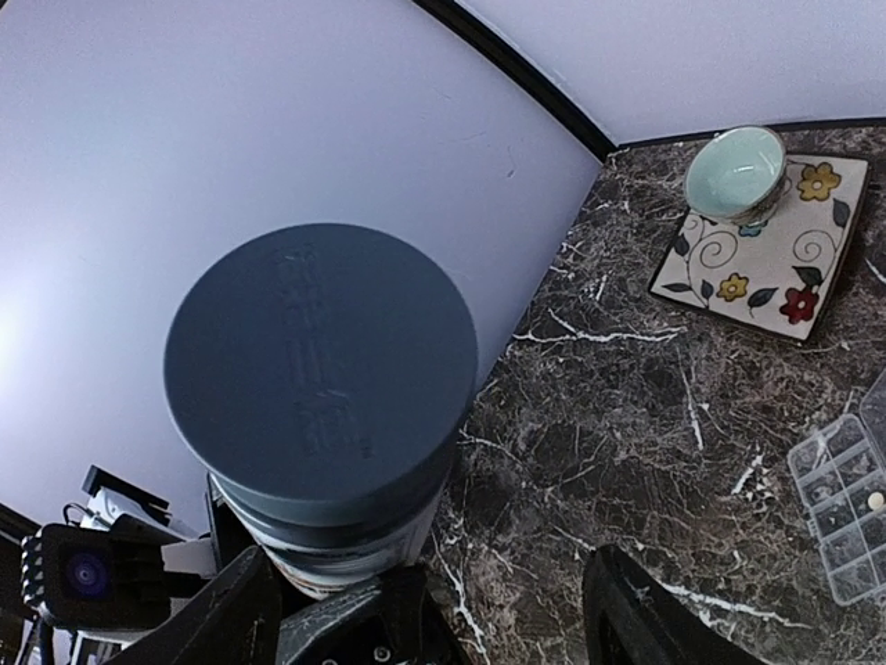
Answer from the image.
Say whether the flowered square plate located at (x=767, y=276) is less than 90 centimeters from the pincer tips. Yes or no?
Yes
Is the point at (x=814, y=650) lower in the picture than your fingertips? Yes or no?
Yes
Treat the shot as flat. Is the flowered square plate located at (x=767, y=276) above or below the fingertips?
Above
